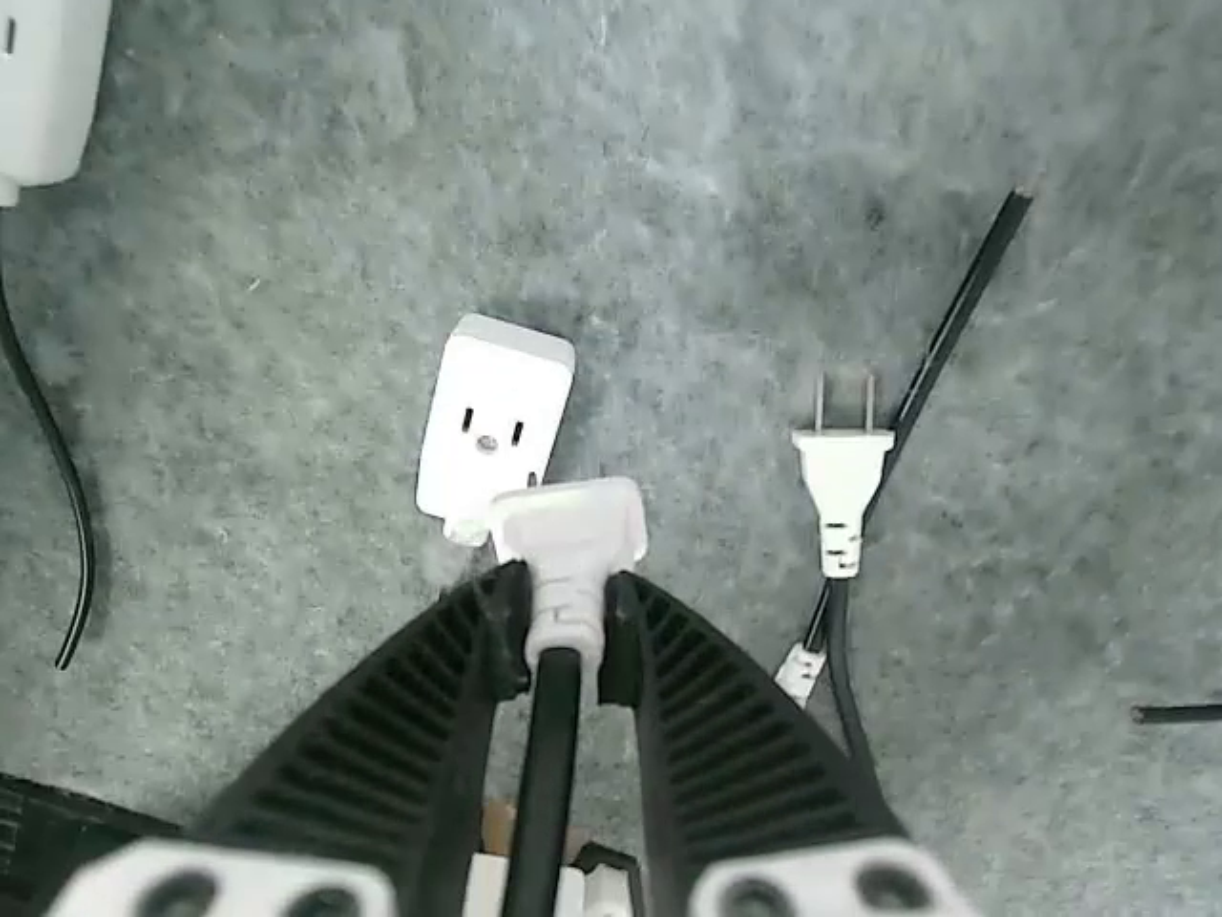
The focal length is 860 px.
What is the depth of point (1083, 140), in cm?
19.8
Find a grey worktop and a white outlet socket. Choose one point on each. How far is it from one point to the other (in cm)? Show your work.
Grey worktop: pixel (287, 287), depth ≈ 21.3 cm
White outlet socket: pixel (491, 425), depth ≈ 20.4 cm
Difference in the image plane ≈ 6.2 cm
Depth difference = 21.3 - 20.4 = 0.9 cm
Total distance = √(difference in the image plane² + depth difference²) = √(6.2² + 0.9²) = 6.3 cm
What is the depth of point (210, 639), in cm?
25.0
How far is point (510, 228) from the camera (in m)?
0.207
